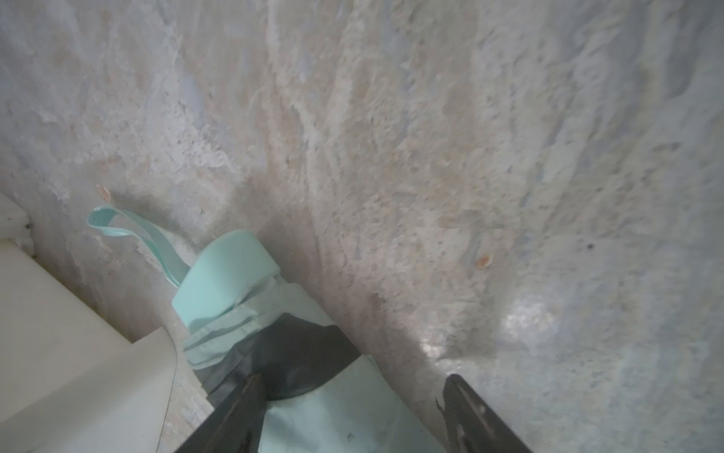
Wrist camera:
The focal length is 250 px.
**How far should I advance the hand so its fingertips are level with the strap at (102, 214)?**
Roughly 0.075 m.

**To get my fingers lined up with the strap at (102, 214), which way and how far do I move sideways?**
Roughly 0.148 m left for the strap at (102, 214).

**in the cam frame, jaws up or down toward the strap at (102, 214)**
Up, in the image.

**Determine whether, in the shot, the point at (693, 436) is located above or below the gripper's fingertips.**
In the shot, the point at (693, 436) is below the gripper's fingertips.

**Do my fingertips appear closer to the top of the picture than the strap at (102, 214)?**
No.

